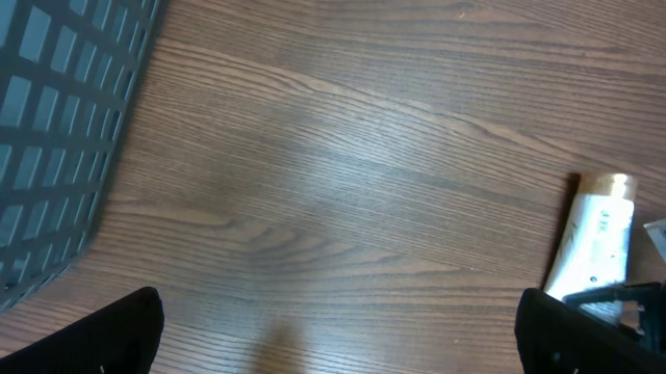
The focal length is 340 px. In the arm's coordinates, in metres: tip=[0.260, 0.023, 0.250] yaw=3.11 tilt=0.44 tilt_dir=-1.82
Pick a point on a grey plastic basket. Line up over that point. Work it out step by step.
Grey plastic basket: at (77, 43)
Spot straight below the gripper: (306, 214)
Gap right in the picture ≈ -0.143 m
Gap up in the picture ≈ 0.117 m
Picture right, in the arm's axes = (cos(yaw), sin(yaw)) = (cos(3.11), sin(3.11)) = (-1.000, 0.032)
Picture up, in the arm's axes = (-sin(yaw), cos(yaw)) = (-0.032, -1.000)
Move = gap right × picture right + gap up × picture up = -0.143 × (-1.000, 0.032) + 0.117 × (-0.032, -1.000) = (0.139, -0.122) m
Goal = tip + move = (0.260, 0.023) + (0.139, -0.122) = (0.399, -0.099) m
Distance to move = √(0.139² + (-0.122)²) = 0.185 m
Lined up already (within 0.02 m)? 0.185 ≥ 0.02, so no
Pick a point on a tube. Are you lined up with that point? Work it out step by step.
Tube: at (590, 258)
Spot straight below the gripper: (306, 214)
Gap right in the picture ≈ 0.292 m
Gap up in the picture ≈ -0.041 m
Picture right, in the arm's axes = (cos(yaw), sin(yaw)) = (cos(3.11), sin(3.11)) = (-1.000, 0.032)
Picture up, in the arm's axes = (-sin(yaw), cos(yaw)) = (-0.032, -1.000)
Move = gap right × picture right + gap up × picture up = 0.292 × (-1.000, 0.032) + (-0.041) × (-0.032, -1.000) = (-0.291, 0.050) m
Goal = tip + move = (0.260, 0.023) + (-0.291, 0.050) = (-0.031, 0.073) m
Distance to move = √((-0.291)² + 0.050²) = 0.295 m
Lined up (within 0.02 m)? 0.295 ≥ 0.02, so no
